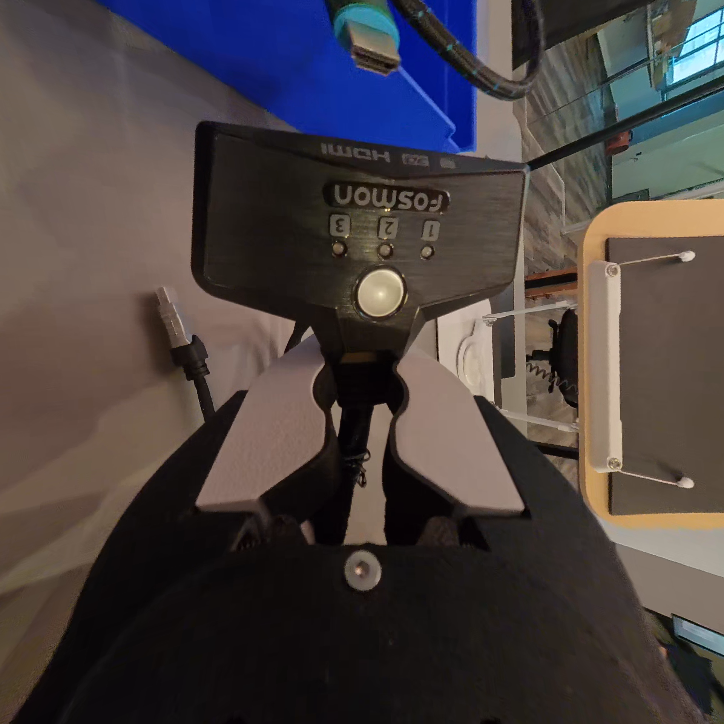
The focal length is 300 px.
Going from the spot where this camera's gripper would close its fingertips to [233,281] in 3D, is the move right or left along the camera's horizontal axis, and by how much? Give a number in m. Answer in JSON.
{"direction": "left", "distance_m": 0.034}

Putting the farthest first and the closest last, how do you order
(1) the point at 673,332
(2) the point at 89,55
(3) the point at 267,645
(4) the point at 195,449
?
1. (1) the point at 673,332
2. (2) the point at 89,55
3. (4) the point at 195,449
4. (3) the point at 267,645

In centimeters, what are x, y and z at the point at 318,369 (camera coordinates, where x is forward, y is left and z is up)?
(10.1, 1.5, -0.2)

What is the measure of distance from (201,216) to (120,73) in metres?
0.19

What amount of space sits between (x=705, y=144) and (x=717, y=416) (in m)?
5.94

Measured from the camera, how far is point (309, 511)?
0.07 meters

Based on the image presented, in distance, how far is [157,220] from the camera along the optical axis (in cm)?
18.5

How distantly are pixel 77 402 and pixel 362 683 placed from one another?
192 millimetres

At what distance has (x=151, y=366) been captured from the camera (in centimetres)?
18.2

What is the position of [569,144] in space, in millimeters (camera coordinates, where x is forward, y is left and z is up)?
(1444, -986, 1031)

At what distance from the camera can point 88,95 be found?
0.16 metres

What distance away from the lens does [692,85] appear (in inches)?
164.74

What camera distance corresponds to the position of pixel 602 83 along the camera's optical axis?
4499 millimetres

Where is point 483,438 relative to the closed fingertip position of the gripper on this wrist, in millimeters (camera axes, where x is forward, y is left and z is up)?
(-65, -31, -30)

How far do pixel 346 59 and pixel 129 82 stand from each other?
12.7 cm

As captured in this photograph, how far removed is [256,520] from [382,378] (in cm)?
6.3

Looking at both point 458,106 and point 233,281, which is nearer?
point 233,281

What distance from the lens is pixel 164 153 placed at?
18.8 centimetres

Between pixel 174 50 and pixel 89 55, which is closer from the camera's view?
pixel 89 55

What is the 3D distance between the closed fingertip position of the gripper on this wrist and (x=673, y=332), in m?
0.36

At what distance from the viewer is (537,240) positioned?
9.622 feet

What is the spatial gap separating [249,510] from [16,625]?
18.7 centimetres

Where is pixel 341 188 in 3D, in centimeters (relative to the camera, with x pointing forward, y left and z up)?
(7.6, 0.5, 4.3)

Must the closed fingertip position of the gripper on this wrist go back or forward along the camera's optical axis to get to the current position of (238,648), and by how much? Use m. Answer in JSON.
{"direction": "back", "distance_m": 0.102}

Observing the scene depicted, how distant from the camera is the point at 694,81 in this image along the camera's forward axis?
415.7 cm

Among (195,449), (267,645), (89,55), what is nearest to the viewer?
(267,645)
